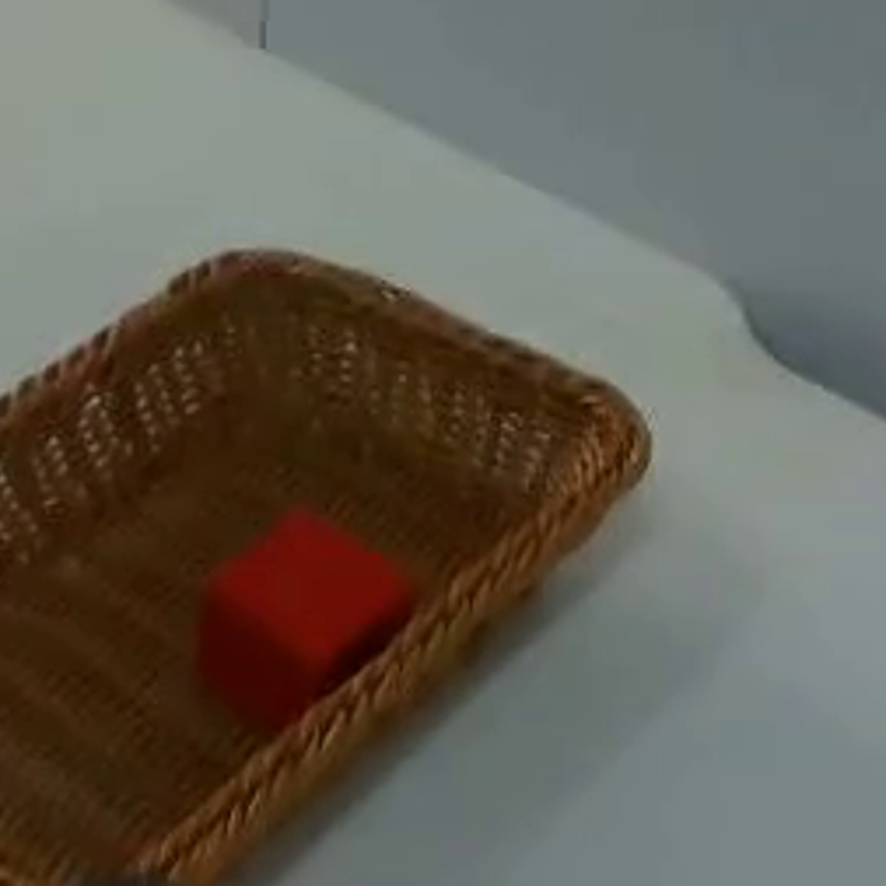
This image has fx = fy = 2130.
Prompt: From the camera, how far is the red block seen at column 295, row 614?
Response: approx. 645 millimeters

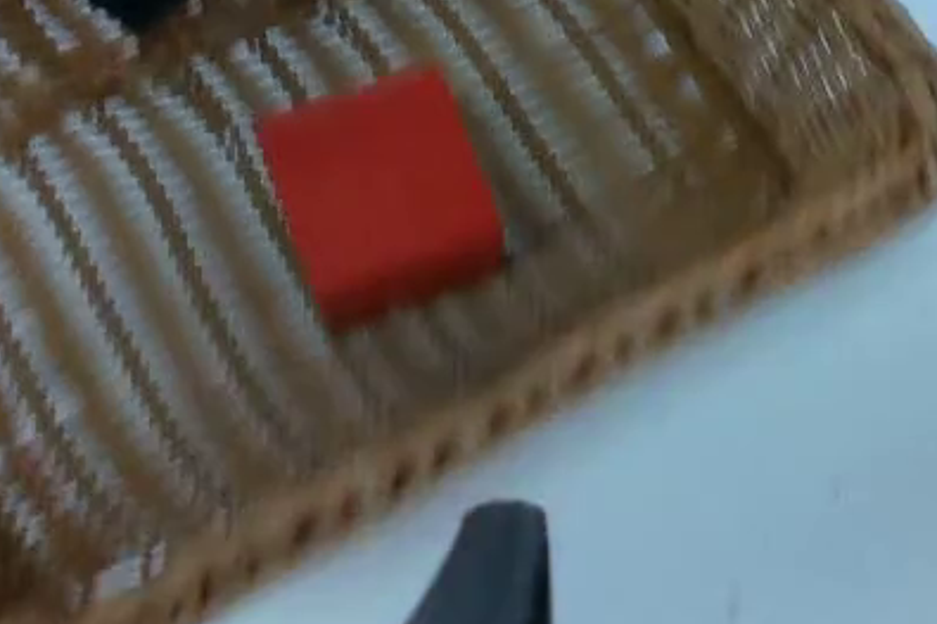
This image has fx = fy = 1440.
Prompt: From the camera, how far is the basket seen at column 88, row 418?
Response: approx. 557 millimeters

